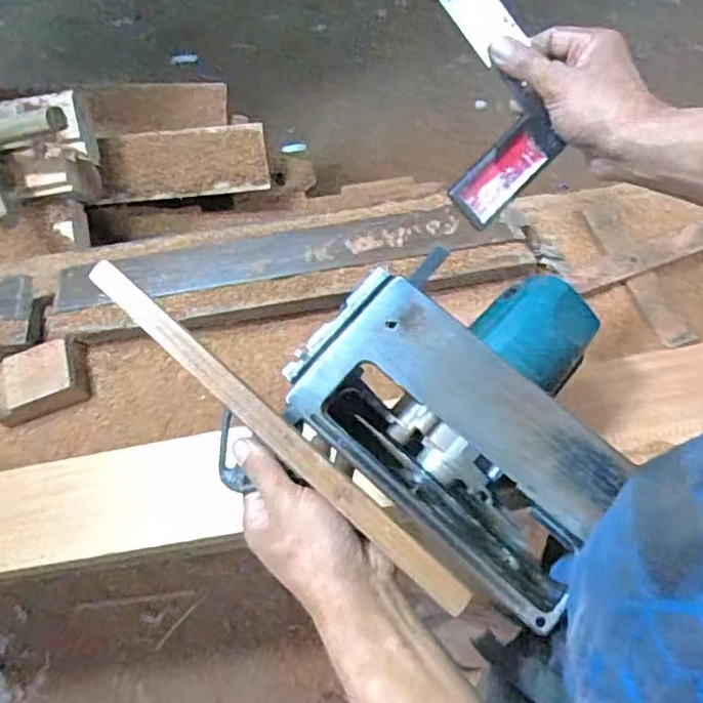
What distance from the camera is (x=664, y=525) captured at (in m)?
0.317

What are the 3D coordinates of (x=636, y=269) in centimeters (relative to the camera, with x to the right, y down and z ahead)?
(35.2, -10.2, 77.3)

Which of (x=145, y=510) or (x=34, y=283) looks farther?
(x=34, y=283)

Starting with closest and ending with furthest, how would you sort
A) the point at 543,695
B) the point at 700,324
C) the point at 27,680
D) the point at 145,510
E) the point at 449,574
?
the point at 449,574, the point at 543,695, the point at 145,510, the point at 700,324, the point at 27,680

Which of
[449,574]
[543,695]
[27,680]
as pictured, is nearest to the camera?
[449,574]

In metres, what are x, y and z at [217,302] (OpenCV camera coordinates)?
(-0.167, -0.061, 0.784)

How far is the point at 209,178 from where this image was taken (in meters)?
1.023

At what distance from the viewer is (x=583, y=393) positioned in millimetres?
656

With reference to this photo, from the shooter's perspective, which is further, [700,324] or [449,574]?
[700,324]

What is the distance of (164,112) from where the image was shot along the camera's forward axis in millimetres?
1076

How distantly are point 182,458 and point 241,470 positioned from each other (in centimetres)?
28.2

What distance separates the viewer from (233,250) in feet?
2.642

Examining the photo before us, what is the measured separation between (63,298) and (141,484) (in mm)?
278

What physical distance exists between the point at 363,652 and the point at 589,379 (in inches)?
16.57

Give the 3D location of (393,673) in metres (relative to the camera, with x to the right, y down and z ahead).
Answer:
(0.022, 0.173, 0.337)

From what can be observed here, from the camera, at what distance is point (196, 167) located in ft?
3.335

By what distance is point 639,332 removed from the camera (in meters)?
0.747

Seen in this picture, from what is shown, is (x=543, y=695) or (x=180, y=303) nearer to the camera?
(x=543, y=695)

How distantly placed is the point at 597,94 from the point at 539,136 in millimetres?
63

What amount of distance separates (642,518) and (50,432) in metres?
0.670

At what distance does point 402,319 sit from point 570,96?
0.623ft

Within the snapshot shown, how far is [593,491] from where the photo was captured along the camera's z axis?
0.426 m

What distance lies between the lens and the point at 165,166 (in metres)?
1.013
